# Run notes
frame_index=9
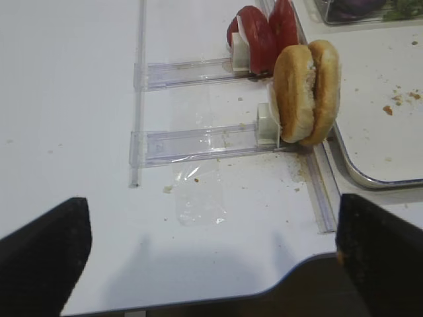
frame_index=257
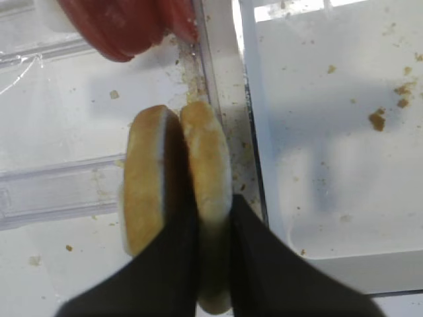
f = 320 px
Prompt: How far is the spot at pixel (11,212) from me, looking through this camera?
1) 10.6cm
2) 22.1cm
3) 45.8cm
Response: 2

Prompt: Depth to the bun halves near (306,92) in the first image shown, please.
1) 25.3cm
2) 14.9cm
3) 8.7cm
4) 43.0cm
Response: 1

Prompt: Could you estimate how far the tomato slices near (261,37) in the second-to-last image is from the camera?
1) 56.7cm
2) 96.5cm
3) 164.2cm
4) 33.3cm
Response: 4

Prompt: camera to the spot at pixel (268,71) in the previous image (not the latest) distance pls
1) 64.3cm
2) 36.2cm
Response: 2

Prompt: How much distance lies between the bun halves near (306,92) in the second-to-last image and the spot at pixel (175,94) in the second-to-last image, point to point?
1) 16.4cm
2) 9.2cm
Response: 1

